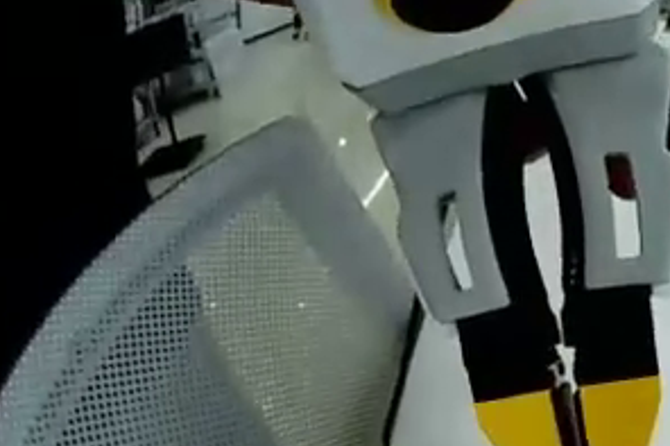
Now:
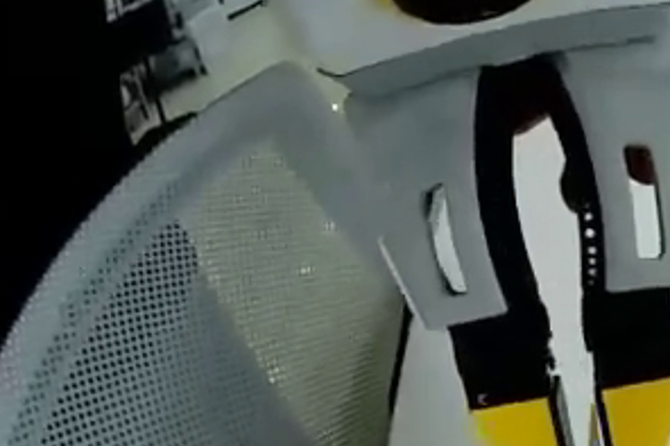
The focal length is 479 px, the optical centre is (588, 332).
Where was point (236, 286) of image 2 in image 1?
[237, 330]
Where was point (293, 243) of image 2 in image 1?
[293, 292]
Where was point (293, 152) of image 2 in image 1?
[297, 203]
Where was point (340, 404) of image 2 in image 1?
out of view
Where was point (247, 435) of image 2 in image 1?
out of view
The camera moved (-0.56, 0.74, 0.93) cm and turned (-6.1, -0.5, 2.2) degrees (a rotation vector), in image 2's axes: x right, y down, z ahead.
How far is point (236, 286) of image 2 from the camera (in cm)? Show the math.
In image 1: (237, 330)
Lens distortion: too large to triangulate
Depth by eye ≈ 18.4 cm
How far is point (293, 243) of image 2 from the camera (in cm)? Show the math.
In image 1: (293, 292)
Lens distortion: too large to triangulate
Depth by eye ≈ 22.0 cm
